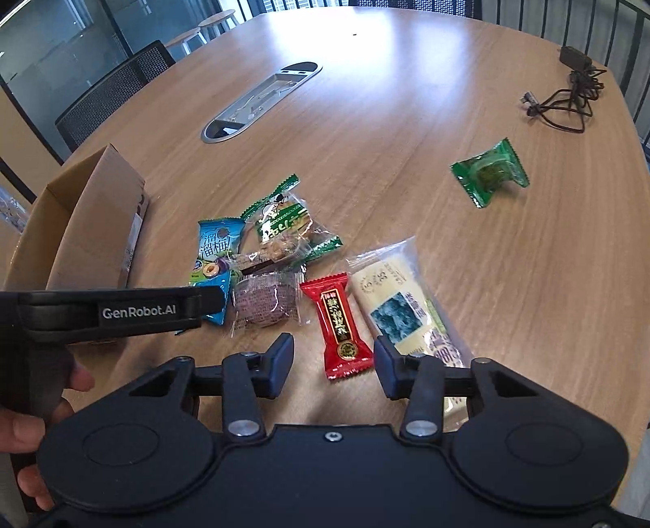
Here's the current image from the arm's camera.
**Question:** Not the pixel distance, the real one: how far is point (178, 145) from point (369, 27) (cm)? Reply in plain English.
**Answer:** Taking depth into account, point (178, 145) and point (369, 27) are 49.8cm apart.

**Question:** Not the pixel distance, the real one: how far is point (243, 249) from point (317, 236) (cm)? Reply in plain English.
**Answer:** Taking depth into account, point (243, 249) and point (317, 236) are 7.1cm apart.

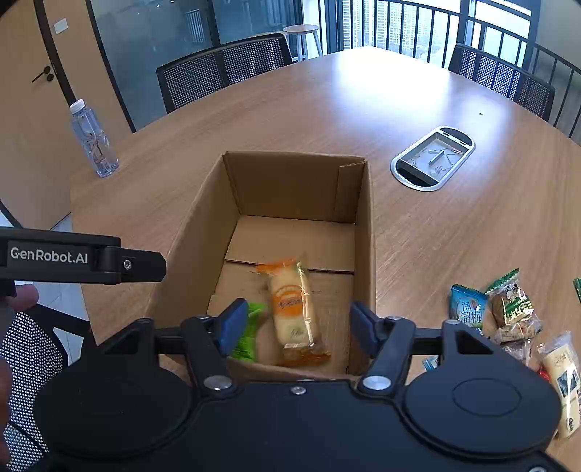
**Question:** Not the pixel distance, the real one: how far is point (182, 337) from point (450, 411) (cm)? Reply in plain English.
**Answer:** Taking depth into account, point (182, 337) and point (450, 411) are 8.1cm apart.

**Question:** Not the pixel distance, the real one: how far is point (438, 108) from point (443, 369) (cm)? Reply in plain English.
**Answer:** Taking depth into account, point (438, 108) and point (443, 369) are 64.0cm apart.

